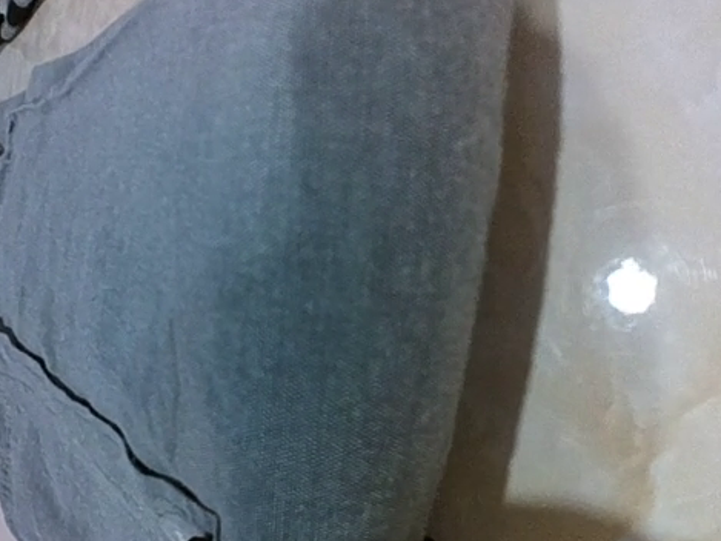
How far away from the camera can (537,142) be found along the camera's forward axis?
0.075 metres

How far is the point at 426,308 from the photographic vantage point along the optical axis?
0.204 feet

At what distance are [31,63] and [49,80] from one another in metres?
0.109

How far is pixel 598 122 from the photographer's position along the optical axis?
0.068 metres

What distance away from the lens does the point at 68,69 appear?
0.172 meters

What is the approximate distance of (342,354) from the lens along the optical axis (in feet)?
0.202

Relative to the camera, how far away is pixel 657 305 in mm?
65

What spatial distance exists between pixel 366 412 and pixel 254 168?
3.4 centimetres

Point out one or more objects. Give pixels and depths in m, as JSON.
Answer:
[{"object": "grey shirt", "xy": [283, 315], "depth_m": 0.063}]

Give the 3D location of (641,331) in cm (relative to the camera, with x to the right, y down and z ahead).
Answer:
(4.0, 0.8, 6.6)

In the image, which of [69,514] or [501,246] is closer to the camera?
[501,246]

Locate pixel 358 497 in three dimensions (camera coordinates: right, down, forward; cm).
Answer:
(0.0, 2.9, 6.2)

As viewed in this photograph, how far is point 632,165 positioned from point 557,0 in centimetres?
2.8

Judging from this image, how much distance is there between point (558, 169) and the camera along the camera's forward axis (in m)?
0.073

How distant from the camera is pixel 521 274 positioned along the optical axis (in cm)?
7.8

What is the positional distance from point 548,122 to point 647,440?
0.160 ft

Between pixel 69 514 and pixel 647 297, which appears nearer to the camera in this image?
pixel 647 297
